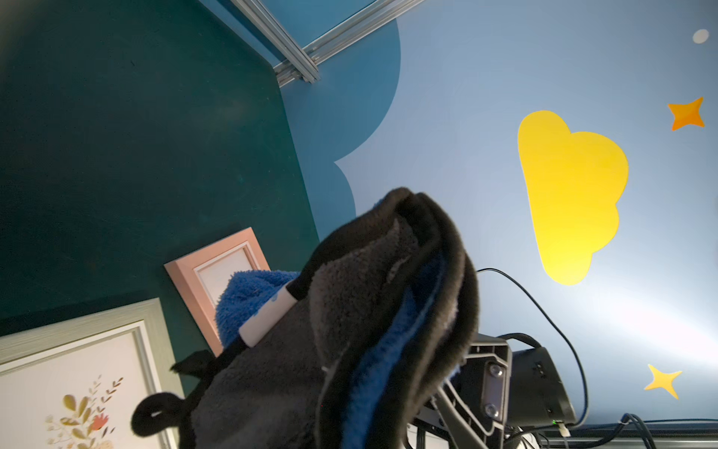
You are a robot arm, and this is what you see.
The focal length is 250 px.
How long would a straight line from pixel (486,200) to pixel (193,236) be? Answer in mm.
551mm
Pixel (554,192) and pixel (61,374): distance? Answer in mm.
738mm
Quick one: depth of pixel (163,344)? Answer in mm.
260mm
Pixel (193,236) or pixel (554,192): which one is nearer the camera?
Pixel (193,236)
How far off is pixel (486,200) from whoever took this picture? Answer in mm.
550mm
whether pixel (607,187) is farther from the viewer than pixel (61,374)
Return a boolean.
True
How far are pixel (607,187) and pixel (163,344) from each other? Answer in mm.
757mm
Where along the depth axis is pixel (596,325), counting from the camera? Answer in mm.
526mm
